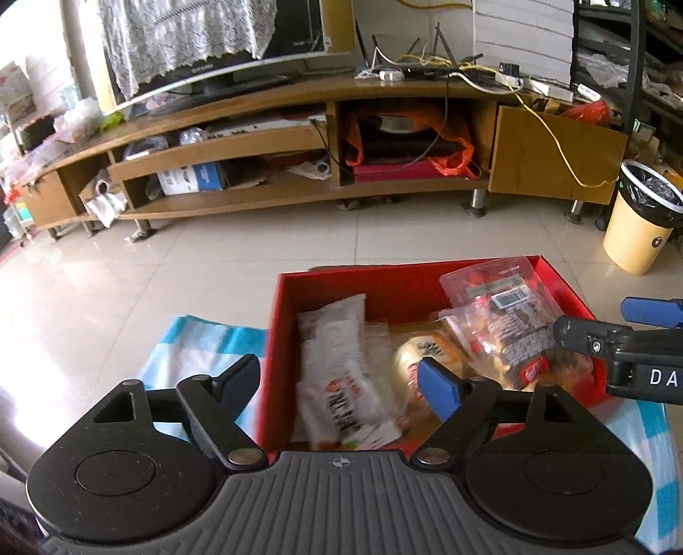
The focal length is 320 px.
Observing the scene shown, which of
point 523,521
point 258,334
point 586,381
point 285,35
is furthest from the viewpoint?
point 285,35

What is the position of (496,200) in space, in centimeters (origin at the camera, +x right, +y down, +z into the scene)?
(51.4, -29.3, 93.9)

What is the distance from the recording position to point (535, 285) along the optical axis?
24.4 cm

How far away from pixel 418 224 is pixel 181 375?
74.5 centimetres

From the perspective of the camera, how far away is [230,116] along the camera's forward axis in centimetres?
73.1

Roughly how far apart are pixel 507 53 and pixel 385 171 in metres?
0.648

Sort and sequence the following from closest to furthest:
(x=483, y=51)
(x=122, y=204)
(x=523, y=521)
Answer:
(x=523, y=521)
(x=483, y=51)
(x=122, y=204)

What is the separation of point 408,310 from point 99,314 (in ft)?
2.904

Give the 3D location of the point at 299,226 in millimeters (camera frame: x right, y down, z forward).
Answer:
(-119, -183, 910)

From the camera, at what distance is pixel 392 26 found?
0.767 meters

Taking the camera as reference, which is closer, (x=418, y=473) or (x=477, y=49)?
(x=418, y=473)

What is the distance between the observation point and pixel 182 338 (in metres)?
0.323

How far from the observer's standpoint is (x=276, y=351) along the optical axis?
0.773 feet

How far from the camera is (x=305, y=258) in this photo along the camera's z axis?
808mm

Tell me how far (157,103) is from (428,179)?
1041mm

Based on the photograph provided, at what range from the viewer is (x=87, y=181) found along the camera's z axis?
947 mm

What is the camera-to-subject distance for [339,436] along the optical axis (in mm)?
209

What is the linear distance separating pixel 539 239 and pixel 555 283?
64.2 centimetres

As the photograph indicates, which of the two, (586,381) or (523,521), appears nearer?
(523,521)

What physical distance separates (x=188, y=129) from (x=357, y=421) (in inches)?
33.09

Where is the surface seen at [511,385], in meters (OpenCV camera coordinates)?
(0.121, 0.068, 0.196)

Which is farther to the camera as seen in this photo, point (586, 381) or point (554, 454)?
point (586, 381)

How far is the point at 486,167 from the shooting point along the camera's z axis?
2.440ft
